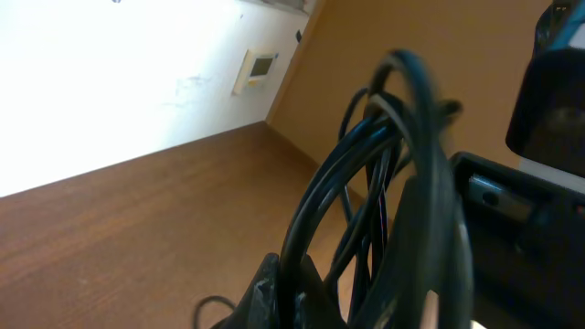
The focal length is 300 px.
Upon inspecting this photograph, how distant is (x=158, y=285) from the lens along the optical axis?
1.533 feet

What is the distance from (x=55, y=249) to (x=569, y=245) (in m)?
0.58

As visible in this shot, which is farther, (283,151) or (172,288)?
(283,151)

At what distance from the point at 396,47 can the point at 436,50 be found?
0.10m

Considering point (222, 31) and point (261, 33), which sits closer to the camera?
point (222, 31)

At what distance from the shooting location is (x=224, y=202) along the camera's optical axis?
0.67m

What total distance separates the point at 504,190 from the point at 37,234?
1.917 ft

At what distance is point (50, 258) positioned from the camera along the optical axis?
1.414 feet

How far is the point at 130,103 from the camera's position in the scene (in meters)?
0.55

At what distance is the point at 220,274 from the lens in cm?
52.8

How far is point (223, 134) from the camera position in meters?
0.87

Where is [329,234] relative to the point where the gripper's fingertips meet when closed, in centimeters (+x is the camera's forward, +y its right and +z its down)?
(64.2, 9.1, 13.8)

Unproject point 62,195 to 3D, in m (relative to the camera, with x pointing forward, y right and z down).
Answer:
(0.513, -0.402, 0.053)

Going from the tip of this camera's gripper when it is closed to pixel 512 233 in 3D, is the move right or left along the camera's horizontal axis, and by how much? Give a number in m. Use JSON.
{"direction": "right", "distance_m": 0.088}

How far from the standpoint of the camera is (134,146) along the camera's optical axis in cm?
62.6

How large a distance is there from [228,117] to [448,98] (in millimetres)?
590

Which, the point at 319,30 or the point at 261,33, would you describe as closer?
the point at 261,33

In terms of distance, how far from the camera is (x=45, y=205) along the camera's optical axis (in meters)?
0.49

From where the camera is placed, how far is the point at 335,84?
2.942ft

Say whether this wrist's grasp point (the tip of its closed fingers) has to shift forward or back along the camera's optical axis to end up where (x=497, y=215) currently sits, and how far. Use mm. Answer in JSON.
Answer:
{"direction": "forward", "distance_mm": 24}

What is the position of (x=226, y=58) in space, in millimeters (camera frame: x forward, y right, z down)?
(682, -154, -246)

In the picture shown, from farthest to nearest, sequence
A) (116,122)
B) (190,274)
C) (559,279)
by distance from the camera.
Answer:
1. (116,122)
2. (190,274)
3. (559,279)

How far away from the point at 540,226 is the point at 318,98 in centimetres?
86.1

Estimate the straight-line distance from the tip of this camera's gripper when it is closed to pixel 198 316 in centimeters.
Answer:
43.9

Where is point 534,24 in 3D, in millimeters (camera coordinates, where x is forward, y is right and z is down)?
(630, 517, -302)

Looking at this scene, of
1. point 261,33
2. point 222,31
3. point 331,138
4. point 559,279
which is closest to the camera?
point 559,279

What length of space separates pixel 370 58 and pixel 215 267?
66.5 centimetres
